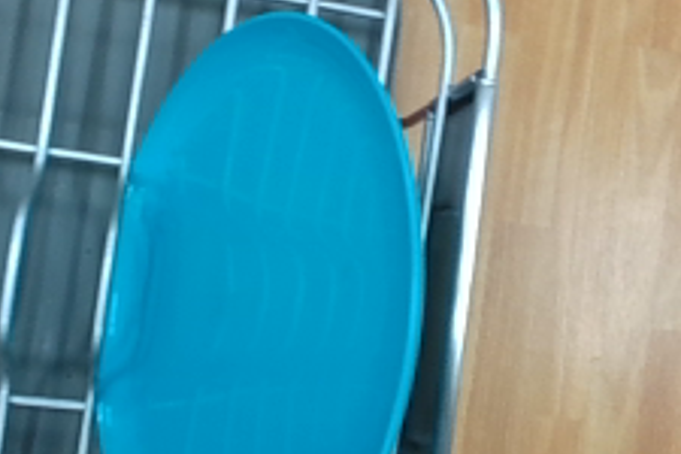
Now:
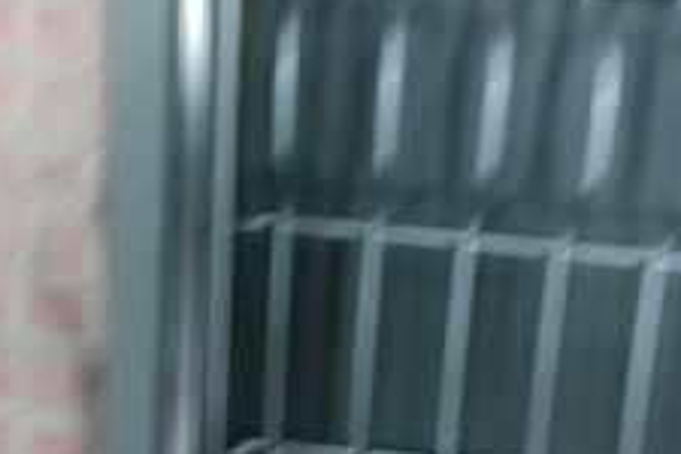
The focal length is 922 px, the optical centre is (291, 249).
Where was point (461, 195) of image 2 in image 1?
out of view
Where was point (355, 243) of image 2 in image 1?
out of view
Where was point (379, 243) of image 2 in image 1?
out of view
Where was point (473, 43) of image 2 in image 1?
out of view
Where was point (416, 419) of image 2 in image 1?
out of view
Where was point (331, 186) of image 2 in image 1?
out of view
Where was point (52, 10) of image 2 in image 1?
out of view
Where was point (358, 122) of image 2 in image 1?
out of view
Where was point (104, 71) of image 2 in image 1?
out of view
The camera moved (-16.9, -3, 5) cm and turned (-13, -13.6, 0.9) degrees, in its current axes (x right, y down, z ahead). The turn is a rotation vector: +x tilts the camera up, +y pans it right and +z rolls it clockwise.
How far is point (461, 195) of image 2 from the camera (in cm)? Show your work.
Match in image 1: out of view, so can't triangulate
Estimated depth ~ 32.3 cm
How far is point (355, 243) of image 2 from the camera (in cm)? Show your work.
Match in image 1: out of view, so can't triangulate
Estimated depth ~ 32.7 cm
